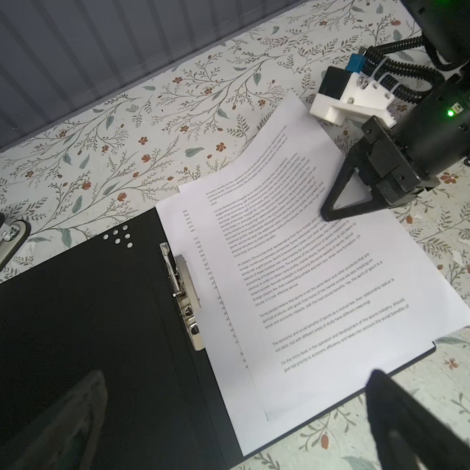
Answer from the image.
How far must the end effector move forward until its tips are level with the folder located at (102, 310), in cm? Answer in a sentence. In the gripper's forward direction, the gap from the tips to the folder located at (102, 310) measures 20.2 centimetres.
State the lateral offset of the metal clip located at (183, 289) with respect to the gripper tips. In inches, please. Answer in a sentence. Relative to the jaws, the side-to-side position of the metal clip located at (183, 289) is 2.3 inches to the left.
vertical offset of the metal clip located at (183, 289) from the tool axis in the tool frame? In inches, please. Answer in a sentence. The up/down move of the end effector in its own frame that lines it up with the metal clip located at (183, 289) is 4.4 inches down.
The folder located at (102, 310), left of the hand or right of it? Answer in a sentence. To reach the folder located at (102, 310), the hand has to go left.
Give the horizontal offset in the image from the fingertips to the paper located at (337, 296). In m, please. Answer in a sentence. I need to move sideways to line up with the paper located at (337, 296), and the move is 0.119 metres to the right.
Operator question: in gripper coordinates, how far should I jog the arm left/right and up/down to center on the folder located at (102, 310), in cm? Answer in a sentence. To line the gripper up with the folder located at (102, 310) in its own frame, it should move 16.6 centimetres to the left and 14.5 centimetres down.
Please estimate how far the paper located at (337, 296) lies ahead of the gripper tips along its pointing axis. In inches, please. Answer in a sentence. Only counting the approach direction, the paper located at (337, 296) is forward of the fingertip plane by 6.9 inches.
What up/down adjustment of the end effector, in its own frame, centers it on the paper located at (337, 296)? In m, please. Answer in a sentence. In the gripper's own frame, the vertical correction needed to align with the paper located at (337, 296) is 0.103 metres down.
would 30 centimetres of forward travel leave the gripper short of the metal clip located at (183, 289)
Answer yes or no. No.
